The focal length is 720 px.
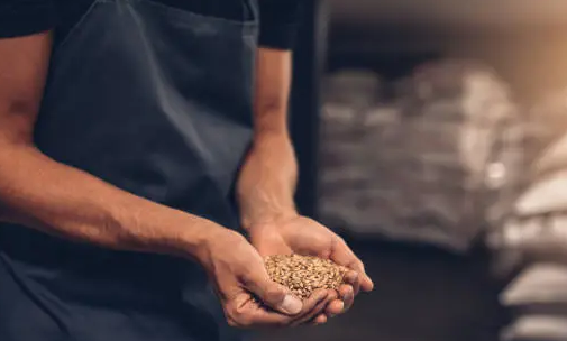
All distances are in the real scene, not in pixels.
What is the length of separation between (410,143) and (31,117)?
2524 mm

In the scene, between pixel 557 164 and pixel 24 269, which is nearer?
pixel 24 269

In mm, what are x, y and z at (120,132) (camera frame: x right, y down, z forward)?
(-184, -42, 817)

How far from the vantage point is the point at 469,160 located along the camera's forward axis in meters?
3.00

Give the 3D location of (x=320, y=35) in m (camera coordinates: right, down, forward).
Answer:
(0.14, -0.52, 2.76)

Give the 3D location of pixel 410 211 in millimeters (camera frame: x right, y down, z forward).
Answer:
(555, 179, 3144)

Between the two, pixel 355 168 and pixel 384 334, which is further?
pixel 355 168

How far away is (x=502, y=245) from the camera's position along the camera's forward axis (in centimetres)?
232

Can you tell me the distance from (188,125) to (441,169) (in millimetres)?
2328

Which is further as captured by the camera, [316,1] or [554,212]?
[316,1]

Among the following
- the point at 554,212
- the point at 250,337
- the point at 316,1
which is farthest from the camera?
the point at 316,1

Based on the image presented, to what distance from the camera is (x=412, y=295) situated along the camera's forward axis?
8.89 feet

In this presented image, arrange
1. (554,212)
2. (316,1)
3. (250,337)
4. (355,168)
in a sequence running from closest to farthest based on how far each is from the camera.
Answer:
(250,337)
(554,212)
(316,1)
(355,168)

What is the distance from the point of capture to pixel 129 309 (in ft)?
2.80

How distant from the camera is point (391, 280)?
2.86 meters

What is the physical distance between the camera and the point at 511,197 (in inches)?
129

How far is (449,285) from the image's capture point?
2.82 meters

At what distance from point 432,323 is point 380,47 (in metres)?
1.58

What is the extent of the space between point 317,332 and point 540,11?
4.83 ft

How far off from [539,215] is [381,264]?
94 cm

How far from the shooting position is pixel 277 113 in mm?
1073

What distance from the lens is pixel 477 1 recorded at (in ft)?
8.50

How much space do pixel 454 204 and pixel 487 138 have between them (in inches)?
13.9
